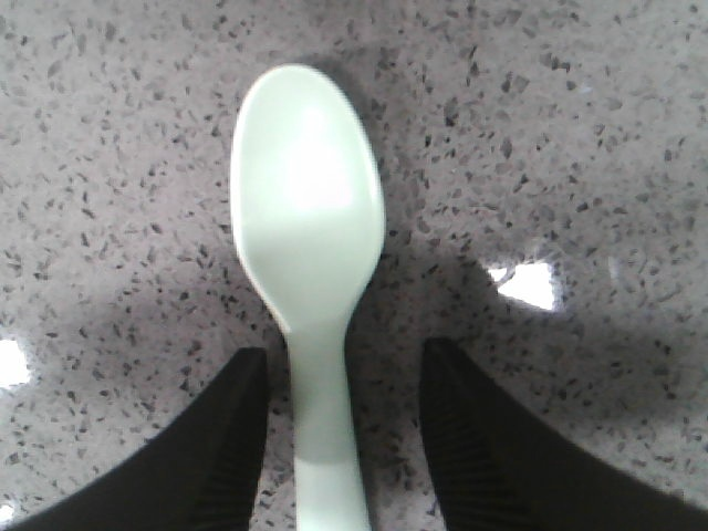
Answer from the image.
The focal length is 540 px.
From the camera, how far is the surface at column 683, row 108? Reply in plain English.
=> Maybe 0.119 m.
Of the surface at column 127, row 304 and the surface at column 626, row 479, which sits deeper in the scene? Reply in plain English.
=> The surface at column 127, row 304 is deeper.
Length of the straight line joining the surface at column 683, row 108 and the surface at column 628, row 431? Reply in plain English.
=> Looks like 0.074 m.
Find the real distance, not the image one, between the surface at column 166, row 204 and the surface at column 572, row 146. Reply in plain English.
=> I'd say 0.094 m.
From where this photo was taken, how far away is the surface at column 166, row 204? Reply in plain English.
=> Roughly 0.131 m from the viewpoint.
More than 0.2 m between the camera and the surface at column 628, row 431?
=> nope
